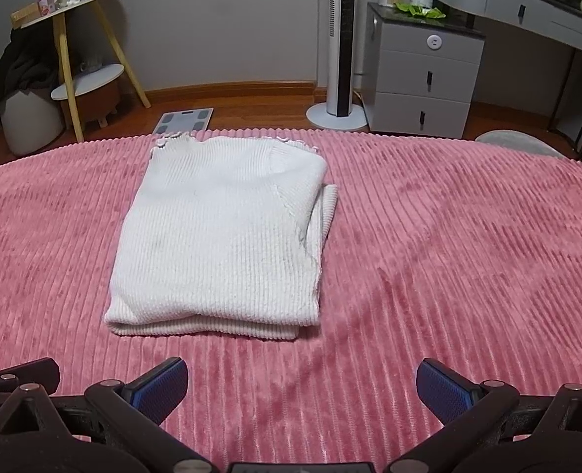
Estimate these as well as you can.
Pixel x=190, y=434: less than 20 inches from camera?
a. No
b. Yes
b.
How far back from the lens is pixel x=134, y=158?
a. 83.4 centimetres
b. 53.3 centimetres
b.
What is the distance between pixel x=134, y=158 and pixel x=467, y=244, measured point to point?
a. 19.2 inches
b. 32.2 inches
a.
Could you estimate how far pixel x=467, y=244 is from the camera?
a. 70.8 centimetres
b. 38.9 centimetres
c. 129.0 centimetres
b.
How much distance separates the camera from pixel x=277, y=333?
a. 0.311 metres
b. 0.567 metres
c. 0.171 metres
a.
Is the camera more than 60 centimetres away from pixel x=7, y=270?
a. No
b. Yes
a.
